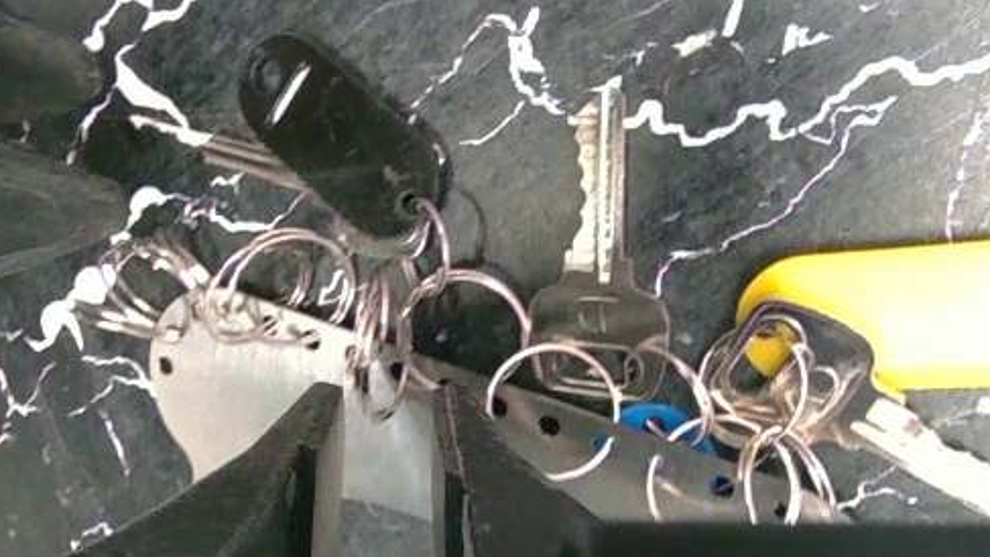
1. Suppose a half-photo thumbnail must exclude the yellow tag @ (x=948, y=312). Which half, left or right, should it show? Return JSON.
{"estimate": "left"}
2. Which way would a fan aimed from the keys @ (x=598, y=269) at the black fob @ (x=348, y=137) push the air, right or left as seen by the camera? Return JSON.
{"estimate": "left"}
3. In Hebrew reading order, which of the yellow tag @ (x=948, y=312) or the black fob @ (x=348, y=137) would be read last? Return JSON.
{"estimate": "the black fob"}
